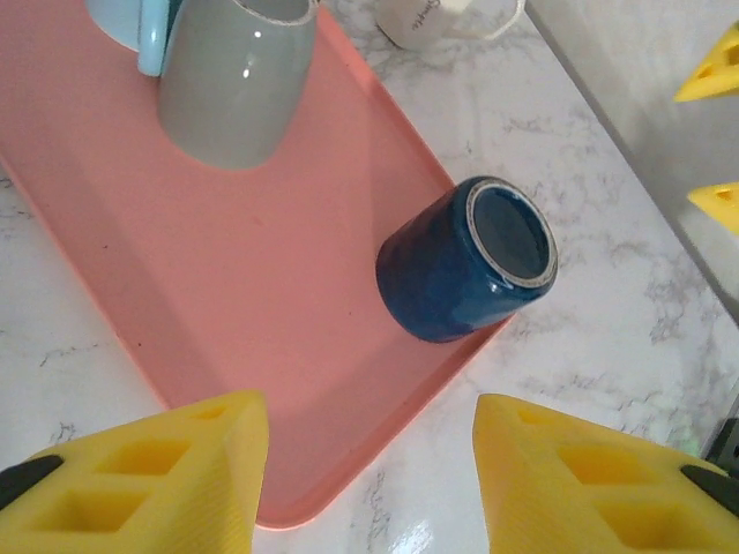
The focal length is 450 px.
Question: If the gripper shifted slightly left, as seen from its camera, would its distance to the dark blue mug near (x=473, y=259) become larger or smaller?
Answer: larger

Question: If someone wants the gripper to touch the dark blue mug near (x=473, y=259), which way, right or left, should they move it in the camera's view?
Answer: right

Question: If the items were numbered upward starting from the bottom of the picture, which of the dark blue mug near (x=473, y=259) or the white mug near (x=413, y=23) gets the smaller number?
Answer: the dark blue mug

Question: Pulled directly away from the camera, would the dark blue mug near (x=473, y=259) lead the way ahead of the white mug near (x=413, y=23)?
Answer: no

